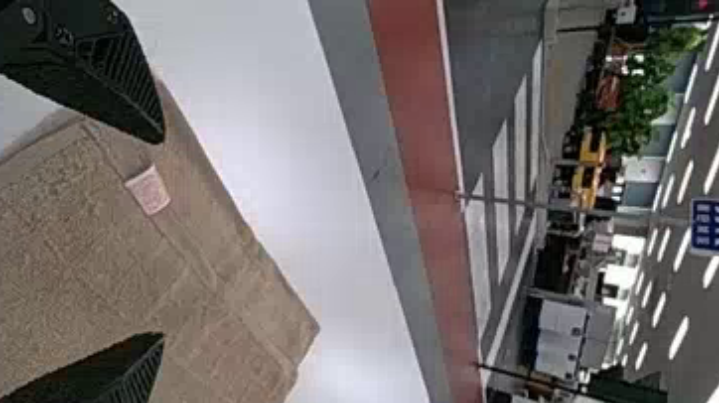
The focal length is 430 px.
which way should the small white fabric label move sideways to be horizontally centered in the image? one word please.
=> Right
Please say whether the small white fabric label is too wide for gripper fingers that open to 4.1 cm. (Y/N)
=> N
